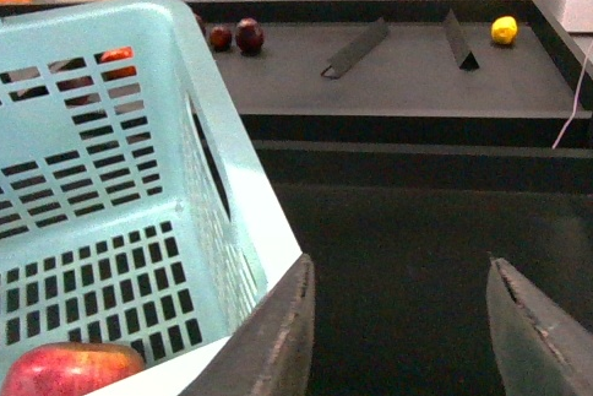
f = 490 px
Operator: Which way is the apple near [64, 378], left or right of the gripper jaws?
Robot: left
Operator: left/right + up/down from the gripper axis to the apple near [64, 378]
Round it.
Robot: left: 7 in and down: 7 in
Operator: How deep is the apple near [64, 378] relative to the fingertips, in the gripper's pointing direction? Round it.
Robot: about 4 in
